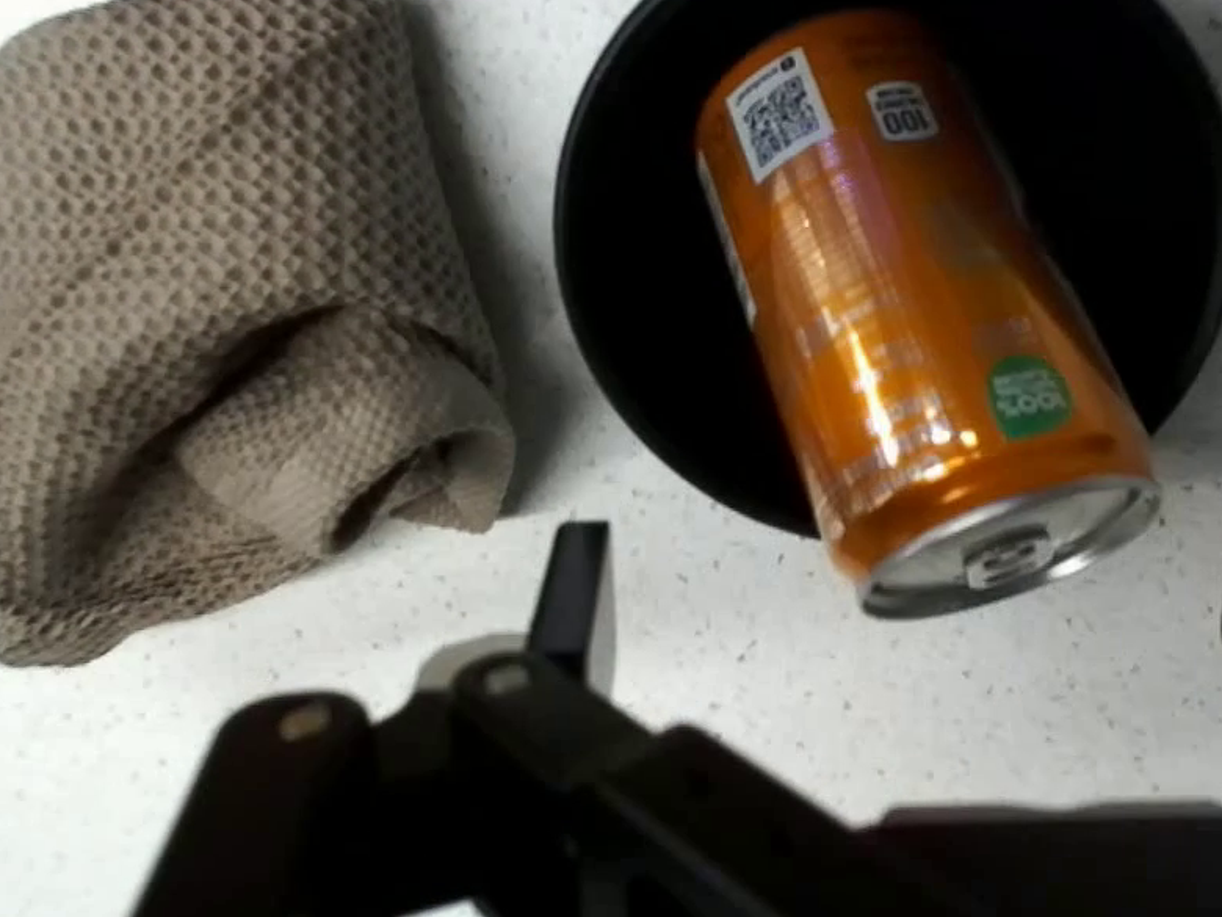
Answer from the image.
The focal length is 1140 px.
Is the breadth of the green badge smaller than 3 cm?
yes
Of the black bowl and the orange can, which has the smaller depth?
the orange can
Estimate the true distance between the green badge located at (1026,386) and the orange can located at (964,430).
1.2 cm
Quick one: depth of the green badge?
17.3 cm
